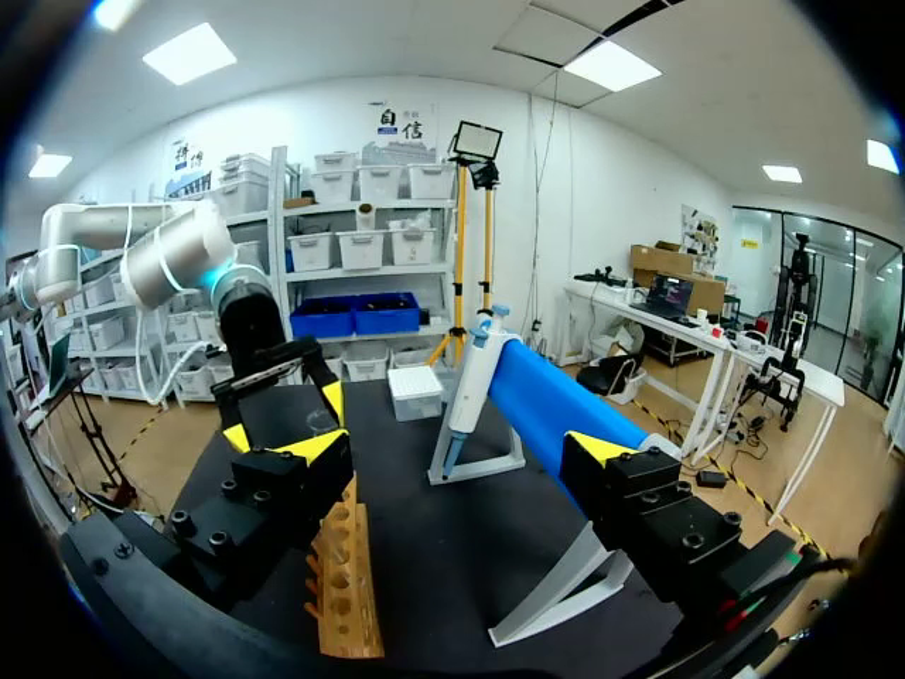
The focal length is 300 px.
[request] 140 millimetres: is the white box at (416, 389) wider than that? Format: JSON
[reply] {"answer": false}
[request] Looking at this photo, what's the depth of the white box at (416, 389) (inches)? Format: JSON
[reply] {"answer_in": 24.1}
